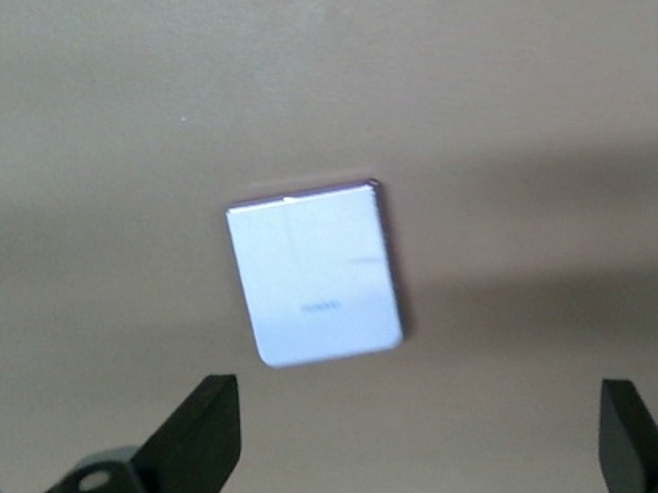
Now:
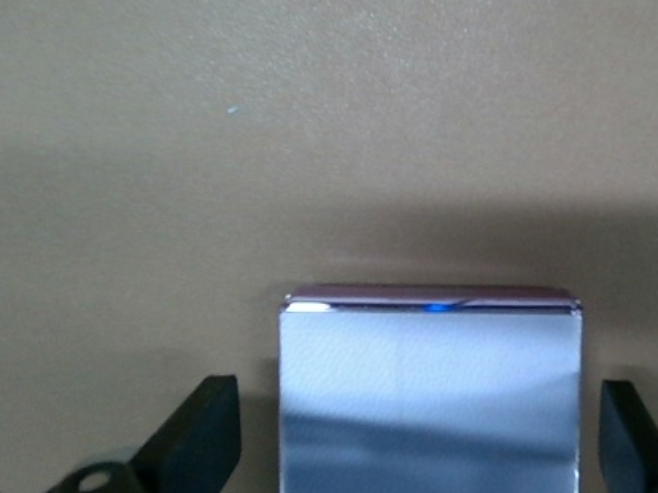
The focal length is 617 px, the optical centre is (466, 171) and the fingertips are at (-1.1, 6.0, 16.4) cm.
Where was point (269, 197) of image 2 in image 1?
[217, 172]
